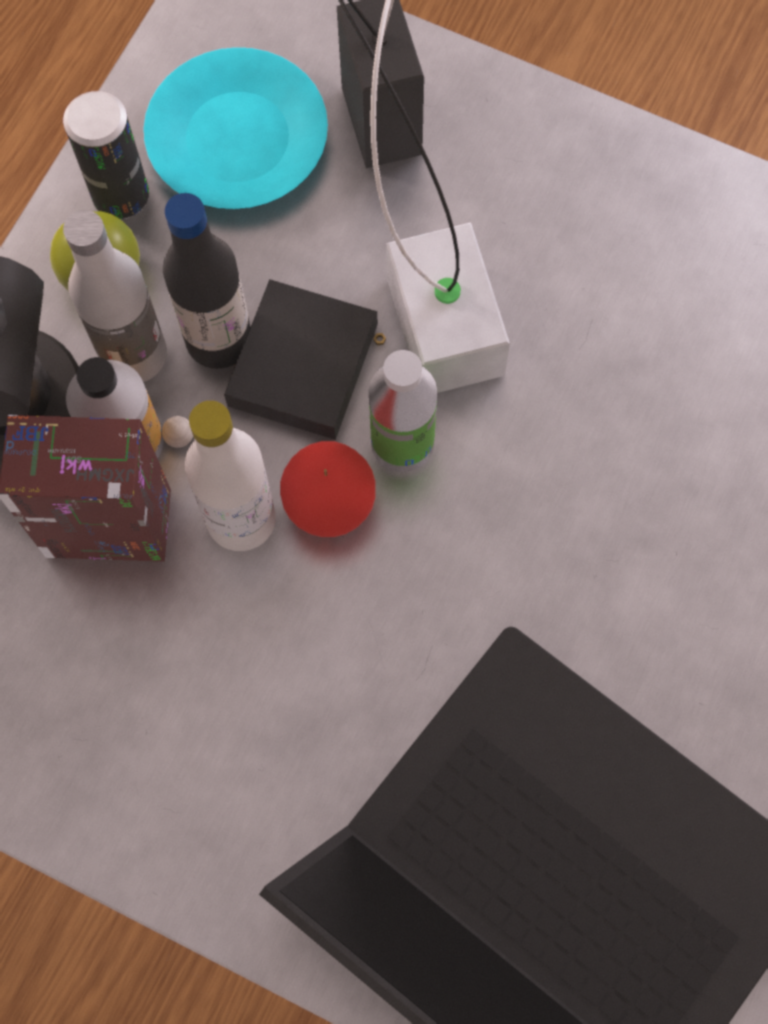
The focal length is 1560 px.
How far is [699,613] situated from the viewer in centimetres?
131.1

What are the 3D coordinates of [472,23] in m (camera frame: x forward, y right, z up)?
(2.267, 0.128, 0.709)

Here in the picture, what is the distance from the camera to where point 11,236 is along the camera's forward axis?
4.680 feet

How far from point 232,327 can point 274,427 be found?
0.327ft

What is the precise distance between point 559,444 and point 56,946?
0.948m

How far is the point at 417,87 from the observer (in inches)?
52.70

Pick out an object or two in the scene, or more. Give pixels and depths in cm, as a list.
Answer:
- bottle (112, 298): 123.5 cm

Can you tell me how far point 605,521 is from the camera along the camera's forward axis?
1337mm

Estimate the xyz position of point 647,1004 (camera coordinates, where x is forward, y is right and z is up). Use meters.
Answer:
(1.203, 0.203, -0.379)

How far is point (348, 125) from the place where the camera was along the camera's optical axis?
1459mm

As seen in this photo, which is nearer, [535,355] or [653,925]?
[653,925]

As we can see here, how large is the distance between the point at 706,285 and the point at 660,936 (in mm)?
571

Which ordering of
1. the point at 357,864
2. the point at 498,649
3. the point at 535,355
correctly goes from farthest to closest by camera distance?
1. the point at 535,355
2. the point at 498,649
3. the point at 357,864

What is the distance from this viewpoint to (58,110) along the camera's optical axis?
222.9cm

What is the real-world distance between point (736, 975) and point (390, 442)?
1.644 ft

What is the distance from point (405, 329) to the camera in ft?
4.478

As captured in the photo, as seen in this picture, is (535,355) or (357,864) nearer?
(357,864)

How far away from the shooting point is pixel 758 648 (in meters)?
1.301
